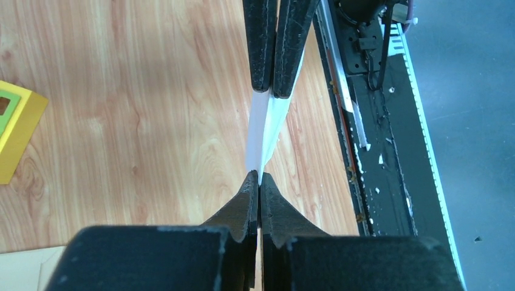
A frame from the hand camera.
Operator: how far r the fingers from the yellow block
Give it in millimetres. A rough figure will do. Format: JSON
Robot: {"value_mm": 264}
